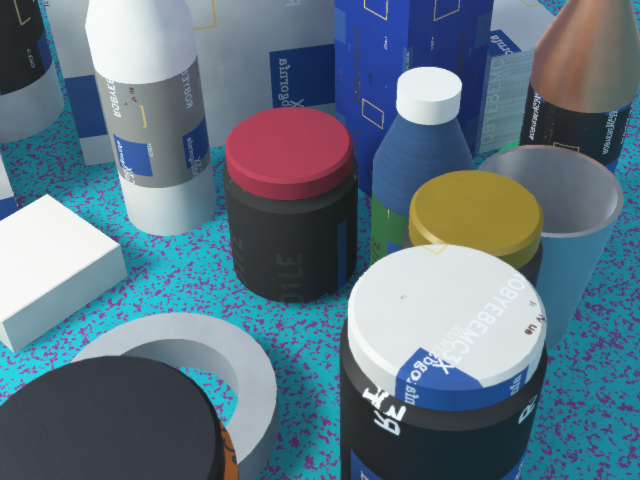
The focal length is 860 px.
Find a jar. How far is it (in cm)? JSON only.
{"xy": [440, 367], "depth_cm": 28.2}
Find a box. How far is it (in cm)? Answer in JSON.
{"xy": [50, 269], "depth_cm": 49.6}
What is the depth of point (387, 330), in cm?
29.4
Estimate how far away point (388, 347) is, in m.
0.288
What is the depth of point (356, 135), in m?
0.561
